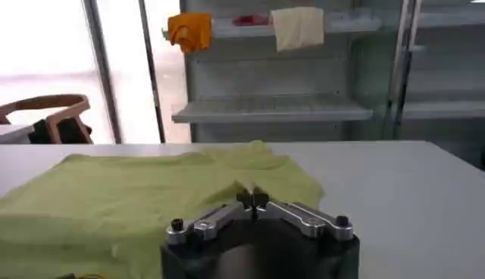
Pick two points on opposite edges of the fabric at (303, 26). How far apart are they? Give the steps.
Real span ≈ 19.1 cm
Edges: (275, 31), (323, 23)
Span in pixels = √((323 − 275)² + (31 − 23)²) = 49 px
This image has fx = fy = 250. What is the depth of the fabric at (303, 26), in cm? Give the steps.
Distance = focal length × real span / span in pixels = 250 × 19.1 / 49 = 97.4 cm
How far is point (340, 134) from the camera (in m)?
1.472
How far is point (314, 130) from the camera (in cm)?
147.9
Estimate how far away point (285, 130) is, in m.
1.495
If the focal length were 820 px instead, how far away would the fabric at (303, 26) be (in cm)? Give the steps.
Distance = focal length × real span / span in pixels = 820 × 19.1 / 49 = 319.6 cm
